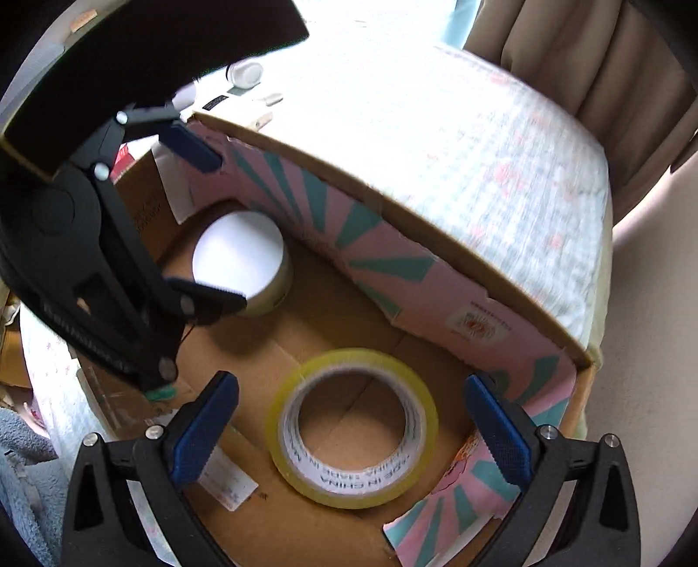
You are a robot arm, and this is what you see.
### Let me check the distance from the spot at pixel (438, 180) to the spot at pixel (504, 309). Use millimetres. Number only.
176

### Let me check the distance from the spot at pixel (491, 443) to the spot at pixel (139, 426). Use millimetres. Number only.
270

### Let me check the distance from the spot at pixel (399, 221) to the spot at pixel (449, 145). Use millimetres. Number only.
213

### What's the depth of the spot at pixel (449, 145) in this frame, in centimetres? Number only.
27.0

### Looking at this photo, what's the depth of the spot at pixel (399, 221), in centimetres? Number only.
14.2

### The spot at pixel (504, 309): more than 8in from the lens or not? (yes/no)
No

